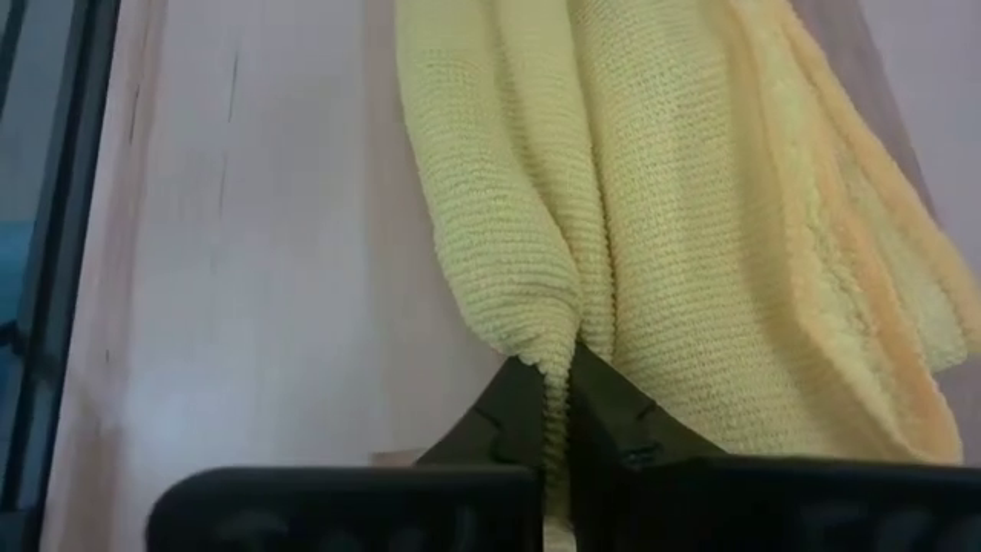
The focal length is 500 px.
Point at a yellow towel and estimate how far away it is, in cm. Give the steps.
Pixel: (682, 221)
Endpoints: (441, 264), (915, 196)
Apparent size = sqrt((915 - 441)**2 + (264 - 196)**2) = 479 px
True size ~ 9.5 cm
Depth = focal length * true size / apparent size = 500 * 9.5 / 479 = 9.9 cm
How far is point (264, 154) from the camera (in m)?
0.140
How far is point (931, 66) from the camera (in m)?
0.108
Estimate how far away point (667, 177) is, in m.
0.108
